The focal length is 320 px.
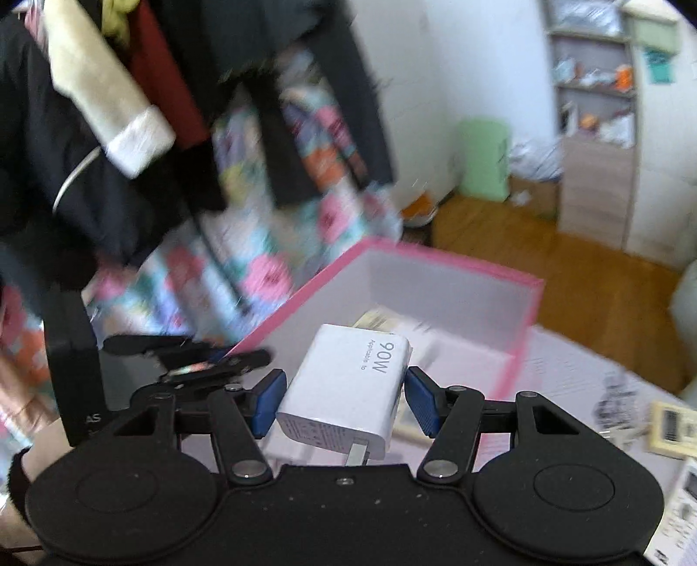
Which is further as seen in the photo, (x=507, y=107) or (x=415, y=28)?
(x=507, y=107)

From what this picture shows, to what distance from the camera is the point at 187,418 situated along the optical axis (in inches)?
3.18

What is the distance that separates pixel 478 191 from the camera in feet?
7.07

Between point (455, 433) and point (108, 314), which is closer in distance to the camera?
point (455, 433)

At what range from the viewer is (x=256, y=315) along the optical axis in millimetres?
955

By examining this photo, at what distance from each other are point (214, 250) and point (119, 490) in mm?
837

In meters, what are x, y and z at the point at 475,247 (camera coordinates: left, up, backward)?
(-0.709, 0.307, -1.692)

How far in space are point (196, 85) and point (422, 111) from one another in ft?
5.33

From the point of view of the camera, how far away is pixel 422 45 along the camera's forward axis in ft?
5.01

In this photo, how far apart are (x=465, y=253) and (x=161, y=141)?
5.167 feet

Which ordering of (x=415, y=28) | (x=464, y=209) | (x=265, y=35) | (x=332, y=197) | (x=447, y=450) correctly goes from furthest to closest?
(x=464, y=209) → (x=415, y=28) → (x=332, y=197) → (x=265, y=35) → (x=447, y=450)

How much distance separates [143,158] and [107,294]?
462 millimetres

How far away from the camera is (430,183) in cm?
201.9

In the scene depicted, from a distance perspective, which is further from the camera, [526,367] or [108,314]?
[108,314]

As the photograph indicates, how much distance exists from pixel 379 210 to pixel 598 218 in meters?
1.29

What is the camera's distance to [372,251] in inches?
14.06

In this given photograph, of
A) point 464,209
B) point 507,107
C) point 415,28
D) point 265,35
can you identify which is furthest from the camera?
point 464,209

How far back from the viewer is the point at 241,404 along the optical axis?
0.10m

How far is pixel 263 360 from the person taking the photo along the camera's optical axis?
0.919 feet

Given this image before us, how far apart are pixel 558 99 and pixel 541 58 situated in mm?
315

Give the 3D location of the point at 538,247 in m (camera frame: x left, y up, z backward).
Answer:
(-1.047, 0.301, -1.546)

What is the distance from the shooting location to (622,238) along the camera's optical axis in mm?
1299

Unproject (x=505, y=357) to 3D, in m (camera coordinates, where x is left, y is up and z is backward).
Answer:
(-0.170, -0.059, -0.315)
